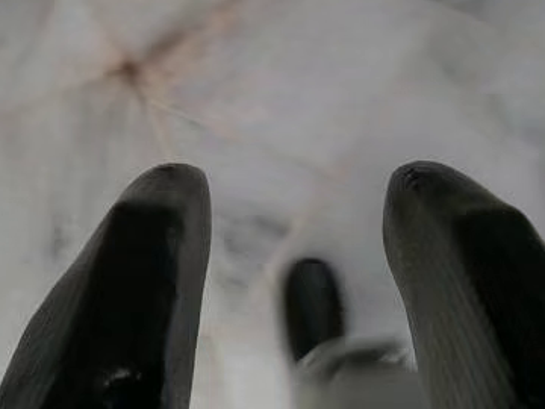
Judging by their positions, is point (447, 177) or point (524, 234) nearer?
point (524, 234)

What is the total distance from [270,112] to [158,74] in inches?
5.45

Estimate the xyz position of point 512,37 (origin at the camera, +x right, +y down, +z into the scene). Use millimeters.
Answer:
(271, -189, 683)

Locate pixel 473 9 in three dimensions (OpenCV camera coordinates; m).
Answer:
(0.229, -0.221, 0.685)

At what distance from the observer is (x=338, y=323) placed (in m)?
0.66

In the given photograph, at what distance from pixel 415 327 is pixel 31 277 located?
69.5cm

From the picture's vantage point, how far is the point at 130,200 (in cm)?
7.7

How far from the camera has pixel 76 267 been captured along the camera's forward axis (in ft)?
0.23

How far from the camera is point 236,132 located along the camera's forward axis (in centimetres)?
69.5

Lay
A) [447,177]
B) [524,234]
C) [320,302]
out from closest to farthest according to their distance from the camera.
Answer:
1. [524,234]
2. [447,177]
3. [320,302]

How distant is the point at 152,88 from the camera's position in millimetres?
700

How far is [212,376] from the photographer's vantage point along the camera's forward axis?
27.49 inches

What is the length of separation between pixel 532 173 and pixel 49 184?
1.788ft

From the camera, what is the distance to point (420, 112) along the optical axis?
2.235ft

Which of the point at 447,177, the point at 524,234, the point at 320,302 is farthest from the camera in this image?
the point at 320,302

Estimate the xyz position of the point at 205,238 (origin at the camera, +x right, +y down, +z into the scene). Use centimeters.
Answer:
(-1.0, 0.5, 9.0)

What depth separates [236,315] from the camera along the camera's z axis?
0.70 meters

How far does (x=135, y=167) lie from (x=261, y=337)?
0.778 ft

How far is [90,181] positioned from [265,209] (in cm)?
20.7

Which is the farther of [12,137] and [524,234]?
[12,137]

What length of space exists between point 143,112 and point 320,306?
0.965 ft

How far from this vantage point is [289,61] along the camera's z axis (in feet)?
2.26
